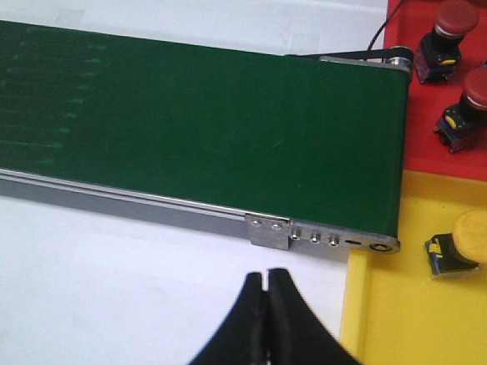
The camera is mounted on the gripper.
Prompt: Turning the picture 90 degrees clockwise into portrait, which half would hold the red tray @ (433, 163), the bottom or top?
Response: bottom

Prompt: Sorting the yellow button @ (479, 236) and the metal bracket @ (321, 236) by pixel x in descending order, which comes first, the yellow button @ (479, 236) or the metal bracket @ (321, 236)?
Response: the yellow button

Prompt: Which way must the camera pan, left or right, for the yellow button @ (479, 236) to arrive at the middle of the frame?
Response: right

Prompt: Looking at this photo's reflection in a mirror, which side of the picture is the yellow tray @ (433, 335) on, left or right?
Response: left

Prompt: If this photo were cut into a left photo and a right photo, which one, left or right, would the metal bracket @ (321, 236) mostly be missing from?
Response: left

